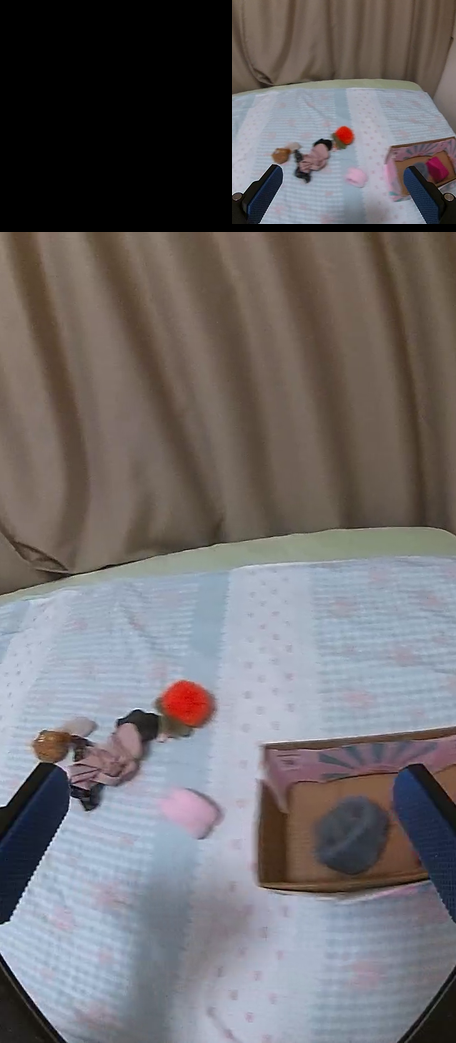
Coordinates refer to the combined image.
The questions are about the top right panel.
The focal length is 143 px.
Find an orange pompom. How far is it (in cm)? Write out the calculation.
Location: (345, 134)
Endpoints: (334, 143), (352, 130)
Apparent size = sqrt((352 - 334)^2 + (143 - 130)^2) = 22 px
Actual size: about 8.0 cm
Depth = focal length * actual size / apparent size = 143 * 8.0 / 22 = 52.0 cm
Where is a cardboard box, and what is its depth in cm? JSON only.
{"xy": [397, 191], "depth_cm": 35.5}
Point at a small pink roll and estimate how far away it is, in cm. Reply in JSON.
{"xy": [356, 179], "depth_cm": 42.5}
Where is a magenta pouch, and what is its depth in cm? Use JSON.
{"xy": [437, 170], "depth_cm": 40.8}
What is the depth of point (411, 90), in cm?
78.6
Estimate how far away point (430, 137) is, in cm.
54.7
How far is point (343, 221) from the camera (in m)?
0.346
